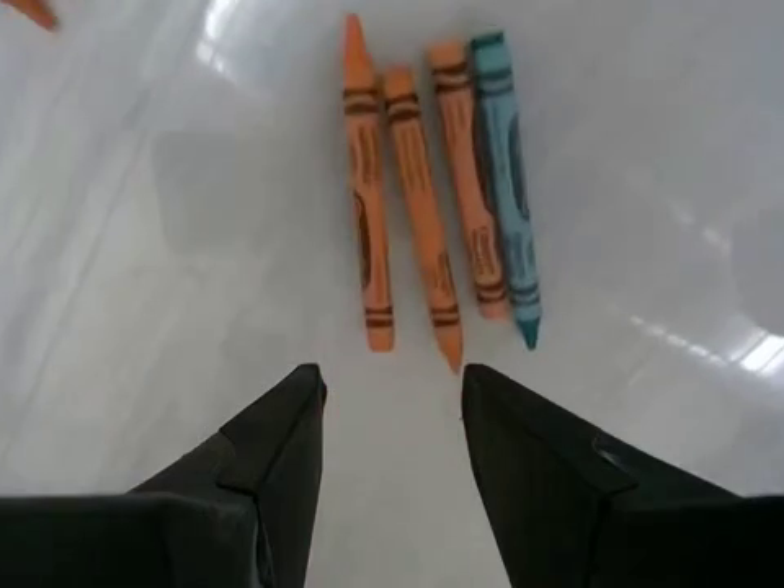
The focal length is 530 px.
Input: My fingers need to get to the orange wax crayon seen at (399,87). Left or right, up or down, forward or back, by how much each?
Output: Right 0.3 cm, up 5.9 cm, forward 4.1 cm.
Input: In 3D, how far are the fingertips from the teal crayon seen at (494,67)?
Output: 8.1 cm.
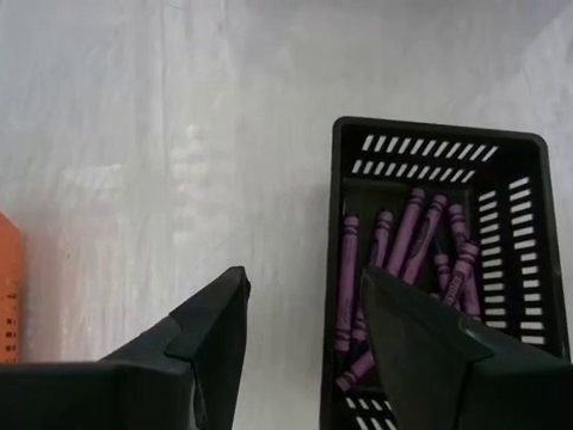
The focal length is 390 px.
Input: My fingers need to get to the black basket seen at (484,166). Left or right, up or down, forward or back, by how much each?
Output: Right 11.5 cm, up 0.7 cm, forward 12.4 cm.
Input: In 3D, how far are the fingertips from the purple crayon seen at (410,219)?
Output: 14.7 cm.
